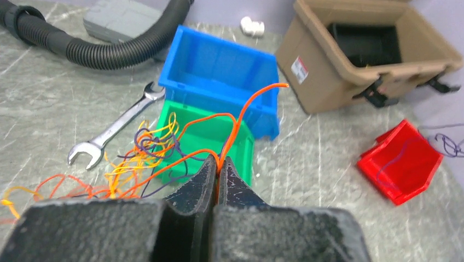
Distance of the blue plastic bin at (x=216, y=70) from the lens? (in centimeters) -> 52.6
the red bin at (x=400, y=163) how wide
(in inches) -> 6.5
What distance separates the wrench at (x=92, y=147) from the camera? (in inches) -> 15.5
